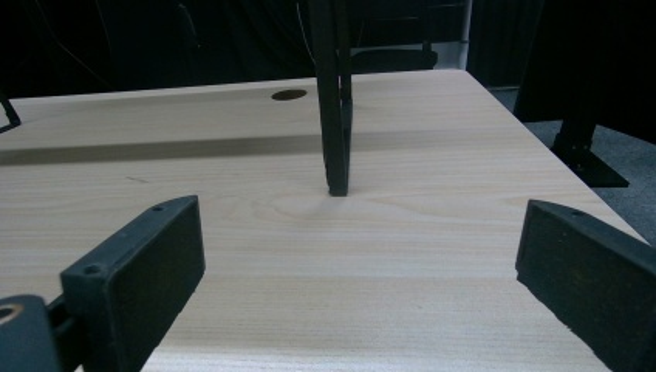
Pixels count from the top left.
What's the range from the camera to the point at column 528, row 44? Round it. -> 204cm.
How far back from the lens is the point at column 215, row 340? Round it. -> 18cm.
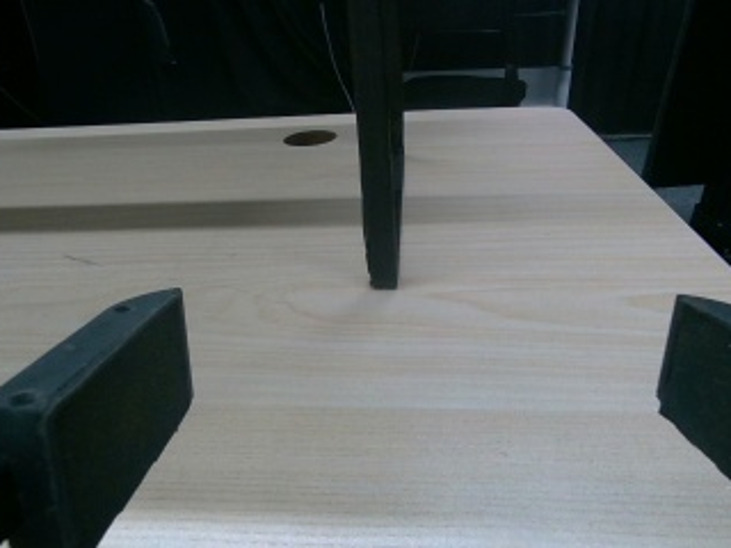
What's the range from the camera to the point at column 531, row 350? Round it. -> 23cm.
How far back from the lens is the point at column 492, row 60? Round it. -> 154cm.
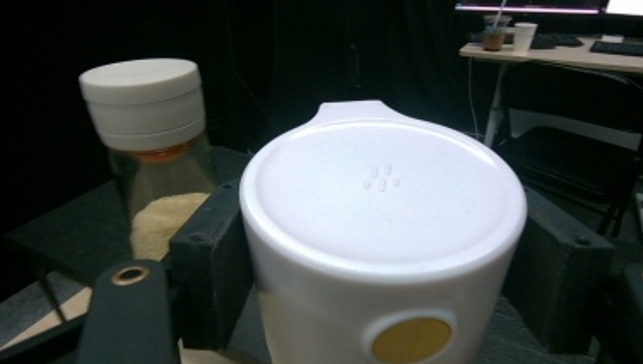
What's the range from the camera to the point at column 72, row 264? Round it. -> 28cm.
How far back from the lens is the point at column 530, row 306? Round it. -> 8cm.
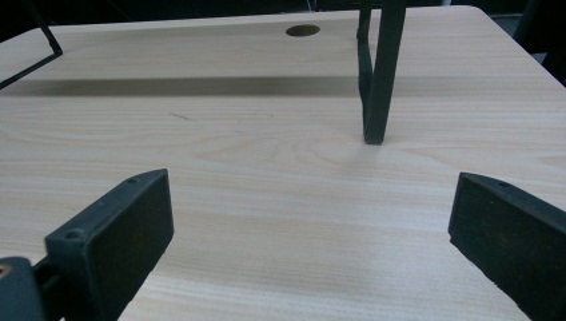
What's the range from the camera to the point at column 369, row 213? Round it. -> 23cm.
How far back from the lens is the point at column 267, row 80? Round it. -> 41cm.
